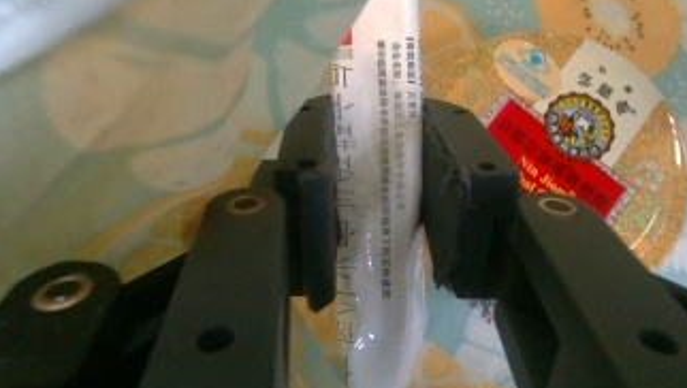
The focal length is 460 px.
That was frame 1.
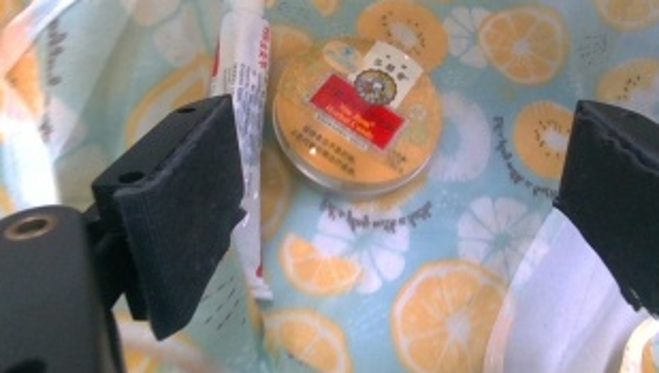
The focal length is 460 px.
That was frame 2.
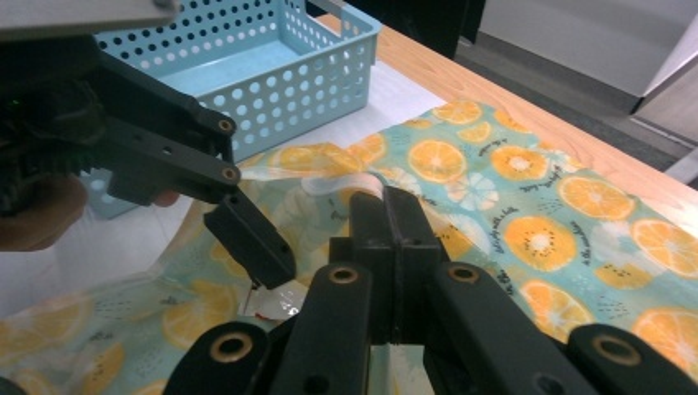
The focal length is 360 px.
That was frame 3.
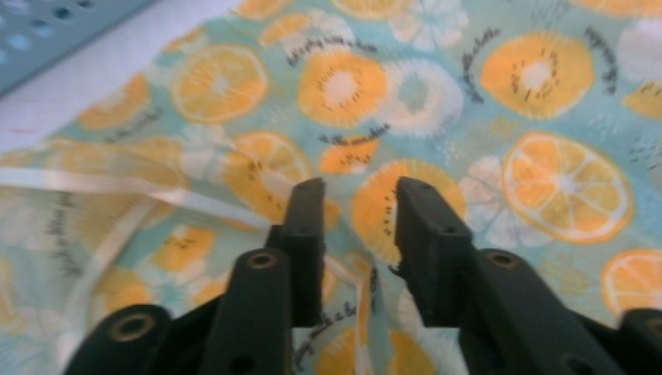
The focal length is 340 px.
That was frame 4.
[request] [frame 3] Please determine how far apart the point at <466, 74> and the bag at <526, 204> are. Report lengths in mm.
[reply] around 238 mm
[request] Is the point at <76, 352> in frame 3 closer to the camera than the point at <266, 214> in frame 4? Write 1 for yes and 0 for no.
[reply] 0
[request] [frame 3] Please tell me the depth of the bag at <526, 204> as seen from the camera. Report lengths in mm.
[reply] around 278 mm
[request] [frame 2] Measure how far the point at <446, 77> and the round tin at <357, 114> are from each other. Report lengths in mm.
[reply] around 67 mm
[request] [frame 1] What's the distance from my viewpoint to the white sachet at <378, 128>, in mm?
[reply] around 93 mm
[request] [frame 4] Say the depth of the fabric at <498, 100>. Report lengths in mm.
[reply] around 162 mm
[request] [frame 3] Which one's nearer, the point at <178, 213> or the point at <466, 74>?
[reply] the point at <178, 213>
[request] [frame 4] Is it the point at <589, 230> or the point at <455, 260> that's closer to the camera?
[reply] the point at <455, 260>
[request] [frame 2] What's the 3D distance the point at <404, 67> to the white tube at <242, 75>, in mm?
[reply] around 69 mm
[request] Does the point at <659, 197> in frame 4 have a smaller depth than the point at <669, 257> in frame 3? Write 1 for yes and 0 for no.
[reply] 1
